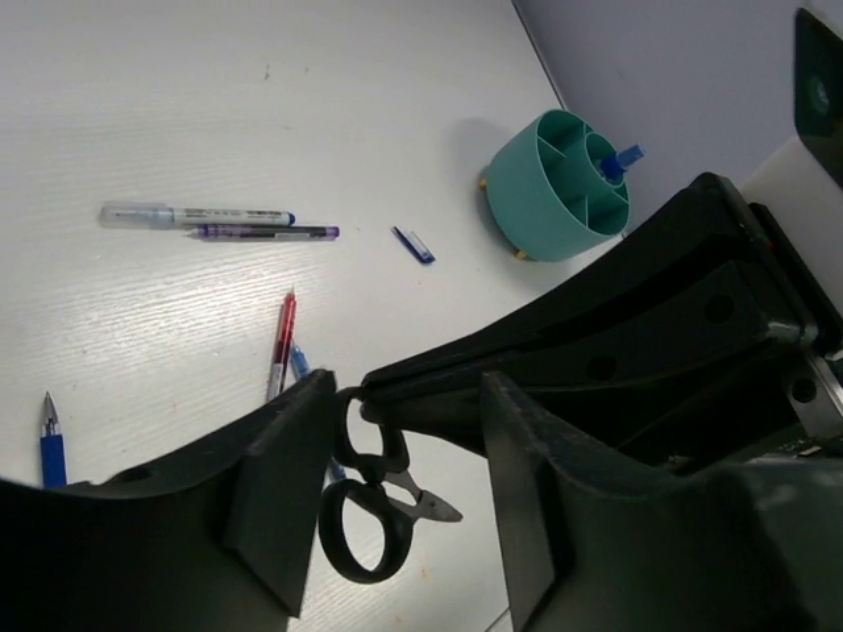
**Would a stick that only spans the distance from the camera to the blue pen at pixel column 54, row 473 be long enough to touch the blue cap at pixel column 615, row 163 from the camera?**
no

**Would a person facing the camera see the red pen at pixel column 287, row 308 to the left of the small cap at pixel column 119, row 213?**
yes

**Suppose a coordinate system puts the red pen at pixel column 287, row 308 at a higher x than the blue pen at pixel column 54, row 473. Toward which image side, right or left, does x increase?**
right

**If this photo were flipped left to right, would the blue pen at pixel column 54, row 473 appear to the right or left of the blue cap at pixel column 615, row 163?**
right

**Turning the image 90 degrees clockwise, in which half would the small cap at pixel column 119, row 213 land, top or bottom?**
top

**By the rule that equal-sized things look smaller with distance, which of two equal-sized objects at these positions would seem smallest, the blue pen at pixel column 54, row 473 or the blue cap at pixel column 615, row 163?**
the blue cap

